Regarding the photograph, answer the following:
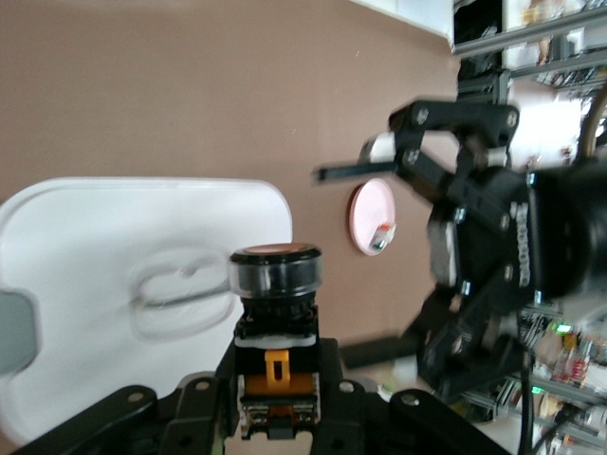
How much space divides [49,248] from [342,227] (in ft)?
2.05

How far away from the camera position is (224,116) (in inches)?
23.44

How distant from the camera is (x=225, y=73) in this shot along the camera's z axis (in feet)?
1.94

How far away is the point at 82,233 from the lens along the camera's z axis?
0.32m

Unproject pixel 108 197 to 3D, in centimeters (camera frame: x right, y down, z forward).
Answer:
(-18.0, -3.1, 33.2)

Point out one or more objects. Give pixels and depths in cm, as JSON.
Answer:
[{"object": "switch", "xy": [276, 336], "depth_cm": 12.3}, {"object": "box", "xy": [114, 313], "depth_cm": 34.0}]

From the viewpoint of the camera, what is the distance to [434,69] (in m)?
1.16

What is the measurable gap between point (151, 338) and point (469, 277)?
1.018 feet

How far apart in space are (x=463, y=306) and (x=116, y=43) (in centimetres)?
51.2

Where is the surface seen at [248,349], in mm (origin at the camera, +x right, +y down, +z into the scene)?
(-20, 40, 125)

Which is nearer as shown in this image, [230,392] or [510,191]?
[230,392]

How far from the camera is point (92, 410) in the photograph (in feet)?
0.34

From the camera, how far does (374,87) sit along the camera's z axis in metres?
0.91

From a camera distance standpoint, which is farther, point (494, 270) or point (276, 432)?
point (494, 270)

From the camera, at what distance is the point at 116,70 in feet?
1.54

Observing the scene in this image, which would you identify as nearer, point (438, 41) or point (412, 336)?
point (412, 336)

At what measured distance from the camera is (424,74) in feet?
3.63

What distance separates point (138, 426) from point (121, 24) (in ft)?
1.73
